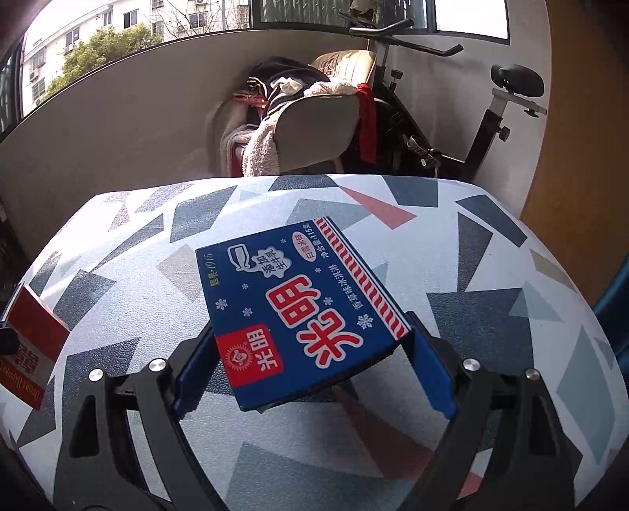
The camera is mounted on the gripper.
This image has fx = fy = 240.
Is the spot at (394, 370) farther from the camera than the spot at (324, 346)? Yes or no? Yes
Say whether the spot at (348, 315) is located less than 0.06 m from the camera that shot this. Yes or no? No
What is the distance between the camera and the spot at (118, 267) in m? 0.236 m
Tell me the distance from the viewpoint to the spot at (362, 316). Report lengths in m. 0.099 m
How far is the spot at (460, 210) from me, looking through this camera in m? 0.302 m
